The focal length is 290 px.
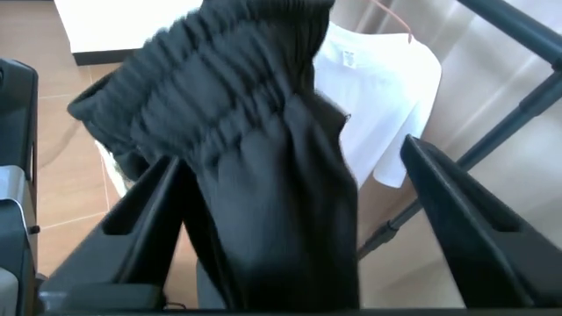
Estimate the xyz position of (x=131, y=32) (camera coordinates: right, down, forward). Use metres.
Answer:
(-0.860, -0.751, 1.665)

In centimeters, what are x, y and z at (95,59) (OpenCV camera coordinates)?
(-109.3, -60.0, 169.5)

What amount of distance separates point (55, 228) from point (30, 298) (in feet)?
3.404

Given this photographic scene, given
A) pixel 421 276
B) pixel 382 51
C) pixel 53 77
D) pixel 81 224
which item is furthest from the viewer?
pixel 53 77

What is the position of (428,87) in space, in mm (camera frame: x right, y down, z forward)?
(313, -145, 571)

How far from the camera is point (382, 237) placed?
1.814 feet

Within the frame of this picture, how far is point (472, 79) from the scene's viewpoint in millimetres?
570

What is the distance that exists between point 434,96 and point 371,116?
5.39 inches

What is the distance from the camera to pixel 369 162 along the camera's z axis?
773 mm

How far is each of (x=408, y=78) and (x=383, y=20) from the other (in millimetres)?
204

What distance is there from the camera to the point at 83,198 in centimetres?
121.6

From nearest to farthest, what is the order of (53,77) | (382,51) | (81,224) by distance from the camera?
1. (382,51)
2. (81,224)
3. (53,77)

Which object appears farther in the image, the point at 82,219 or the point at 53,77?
the point at 53,77

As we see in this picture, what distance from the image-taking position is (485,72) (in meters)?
0.550

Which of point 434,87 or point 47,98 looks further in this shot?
point 47,98

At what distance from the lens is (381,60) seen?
0.547m

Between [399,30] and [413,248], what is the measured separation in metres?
0.620

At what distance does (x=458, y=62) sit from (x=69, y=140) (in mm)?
1592

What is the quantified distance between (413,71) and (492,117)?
0.206 m

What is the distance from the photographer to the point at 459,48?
53.7 centimetres

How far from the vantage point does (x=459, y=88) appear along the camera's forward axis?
0.596 m

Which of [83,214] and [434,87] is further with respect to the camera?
[83,214]

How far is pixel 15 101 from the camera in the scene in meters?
0.400
